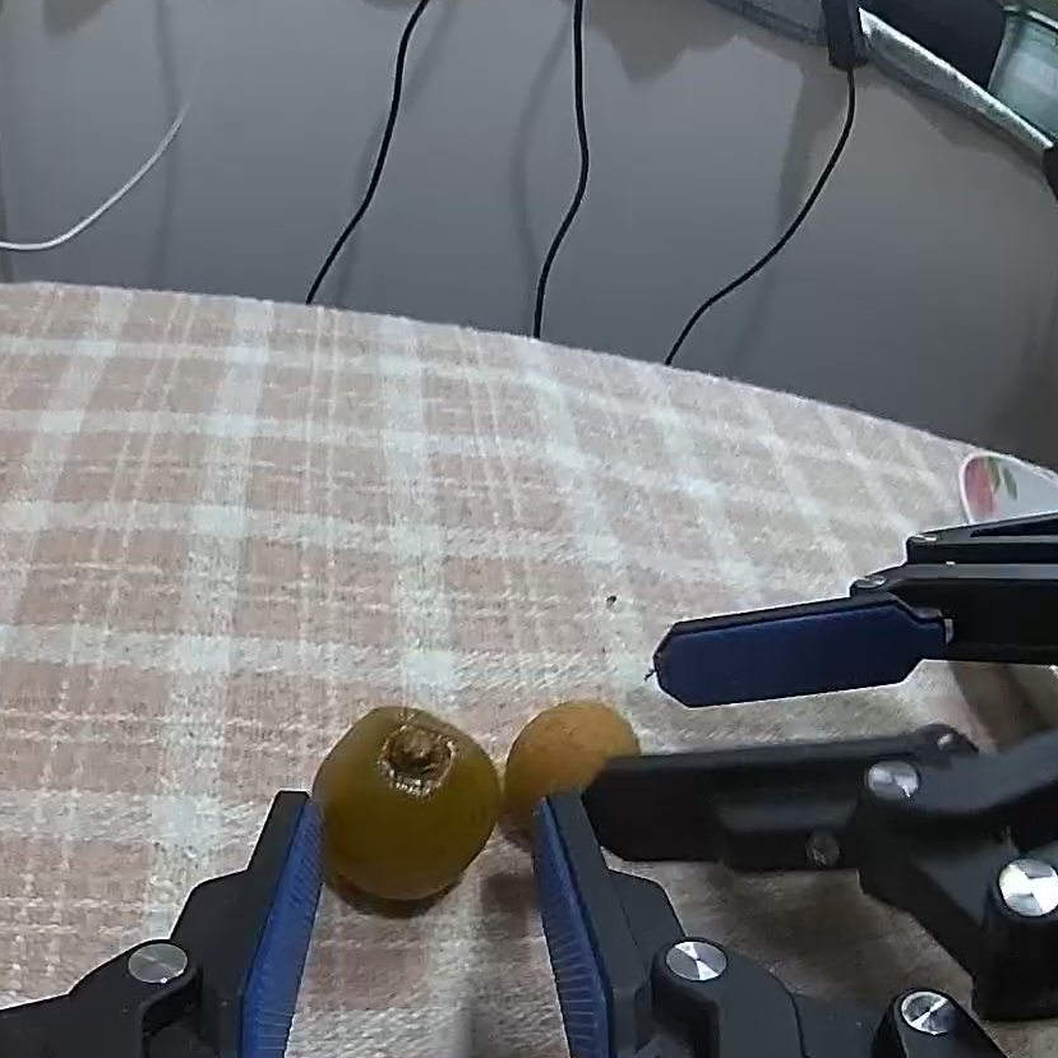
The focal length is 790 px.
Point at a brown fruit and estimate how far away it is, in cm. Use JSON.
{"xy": [409, 791], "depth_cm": 11.9}
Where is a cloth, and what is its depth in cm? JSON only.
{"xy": [189, 532], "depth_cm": 17.8}
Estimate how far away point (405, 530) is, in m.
0.196
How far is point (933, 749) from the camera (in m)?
0.088
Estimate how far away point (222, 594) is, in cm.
16.9
